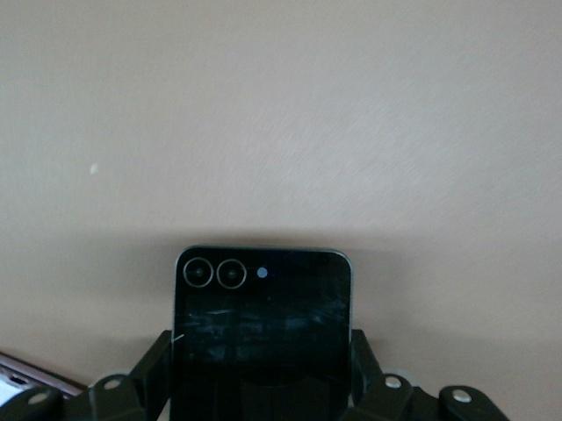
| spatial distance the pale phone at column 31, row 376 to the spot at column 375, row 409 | 0.172 meters |
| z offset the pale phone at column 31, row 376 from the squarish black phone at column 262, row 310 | 0.029 meters |
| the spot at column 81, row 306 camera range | 0.170 meters |
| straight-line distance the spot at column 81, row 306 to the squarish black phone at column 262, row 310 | 0.098 meters |
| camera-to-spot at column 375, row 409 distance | 0.093 meters |
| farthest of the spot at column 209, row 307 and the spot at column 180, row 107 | The spot at column 180, row 107 |
